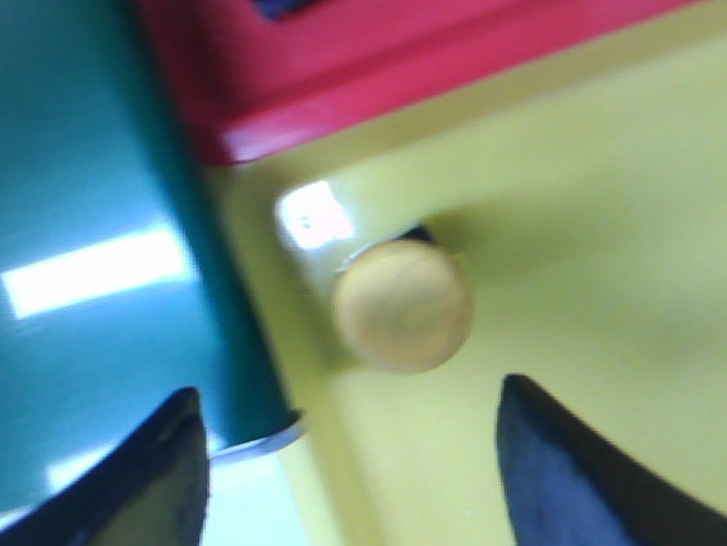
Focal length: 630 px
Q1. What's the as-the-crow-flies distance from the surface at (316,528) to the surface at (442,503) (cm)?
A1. 5.4 cm

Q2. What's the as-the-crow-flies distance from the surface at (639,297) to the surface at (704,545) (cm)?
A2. 19.4 cm

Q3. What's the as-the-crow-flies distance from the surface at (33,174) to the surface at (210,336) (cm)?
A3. 6.7 cm

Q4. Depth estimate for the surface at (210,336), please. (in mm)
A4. 182 mm

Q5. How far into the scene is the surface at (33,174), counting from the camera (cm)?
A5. 17.3 cm

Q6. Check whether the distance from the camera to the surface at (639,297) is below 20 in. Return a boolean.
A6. true

